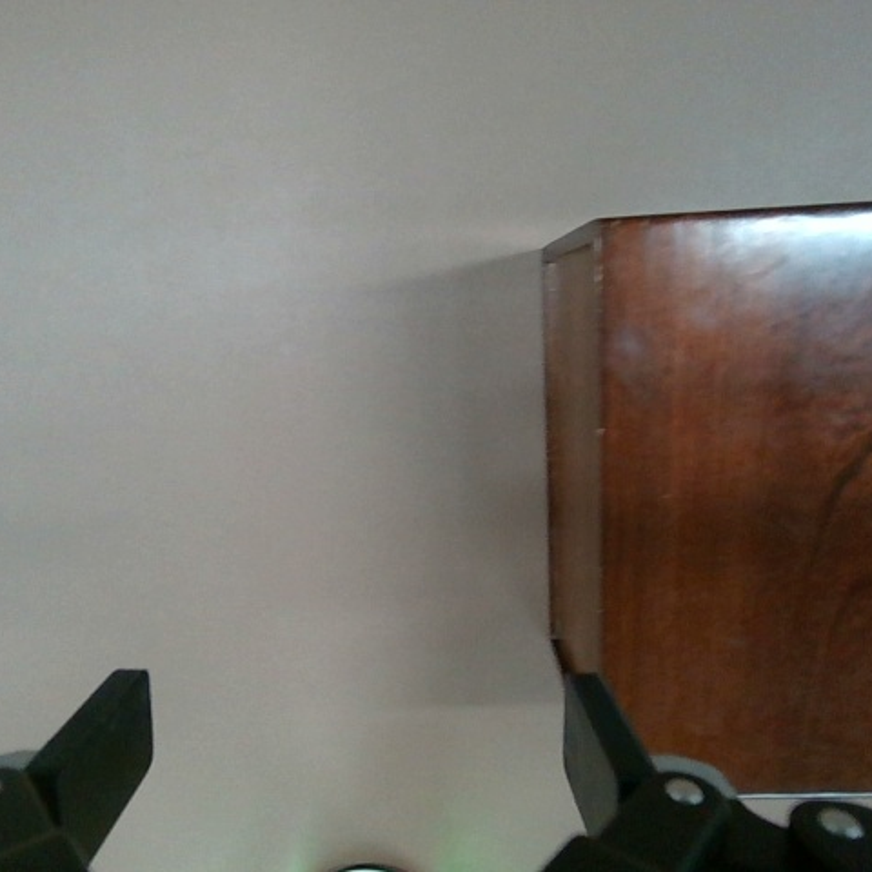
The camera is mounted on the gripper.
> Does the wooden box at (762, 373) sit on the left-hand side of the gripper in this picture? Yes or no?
No
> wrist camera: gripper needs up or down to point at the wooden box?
Up
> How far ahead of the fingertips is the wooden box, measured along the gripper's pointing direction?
Approximately 22.0 centimetres
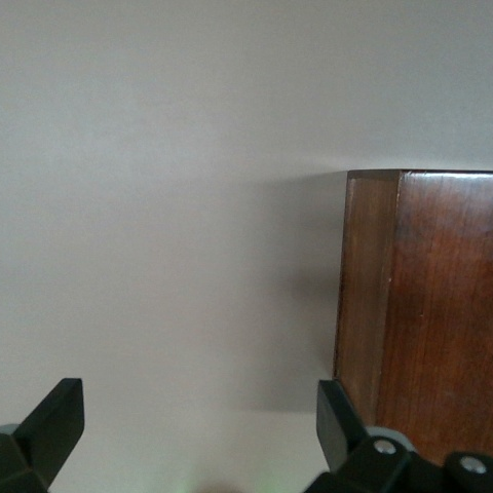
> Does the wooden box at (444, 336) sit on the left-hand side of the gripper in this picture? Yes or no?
No
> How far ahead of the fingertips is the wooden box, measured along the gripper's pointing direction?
Approximately 25.5 centimetres
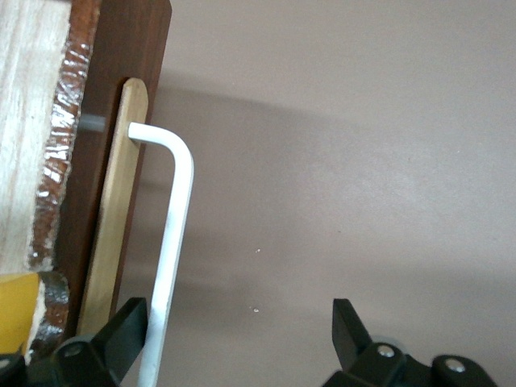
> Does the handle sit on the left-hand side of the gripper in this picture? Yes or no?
Yes
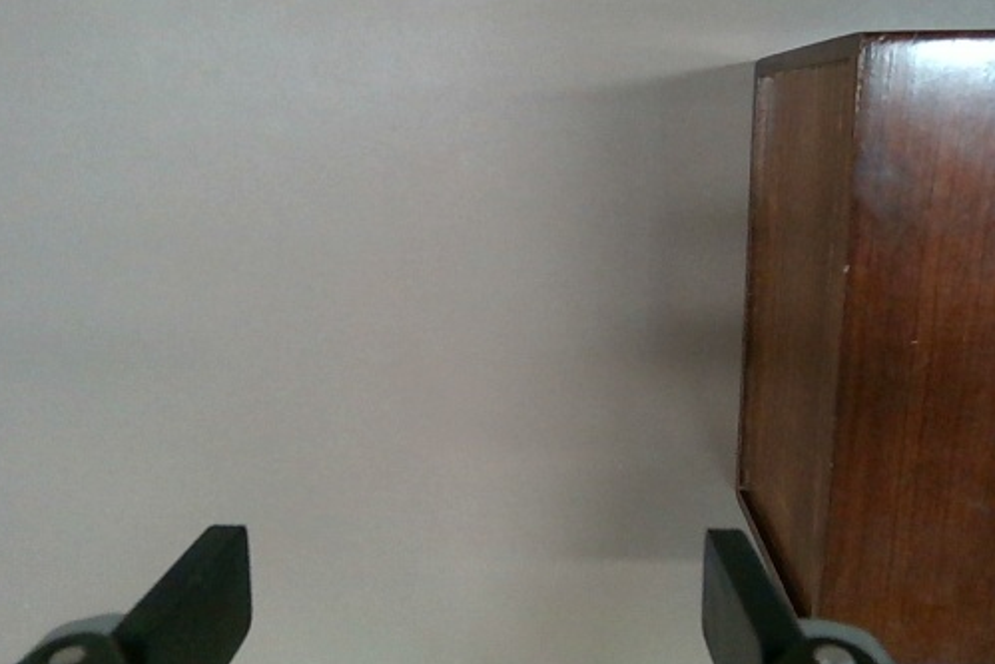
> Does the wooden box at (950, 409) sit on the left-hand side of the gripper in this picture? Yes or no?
No
